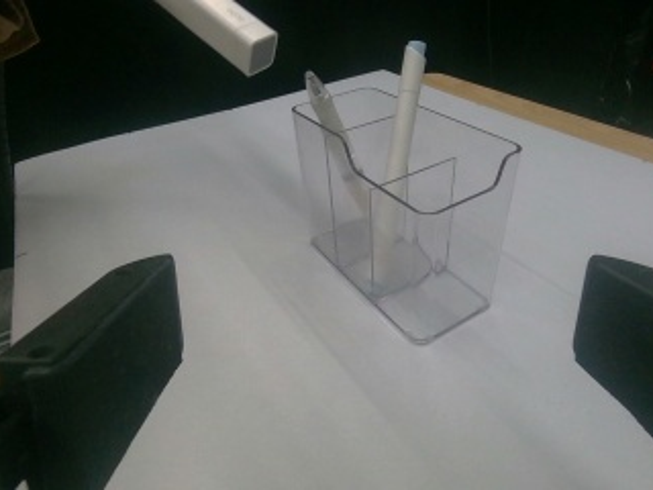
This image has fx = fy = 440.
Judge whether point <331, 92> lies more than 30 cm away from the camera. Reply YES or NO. YES
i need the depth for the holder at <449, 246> 20.7 cm
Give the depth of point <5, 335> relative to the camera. 128.2 cm
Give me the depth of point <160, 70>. 87.3 cm
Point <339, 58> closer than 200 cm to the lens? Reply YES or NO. YES
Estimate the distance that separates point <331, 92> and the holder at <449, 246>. 44.9 cm
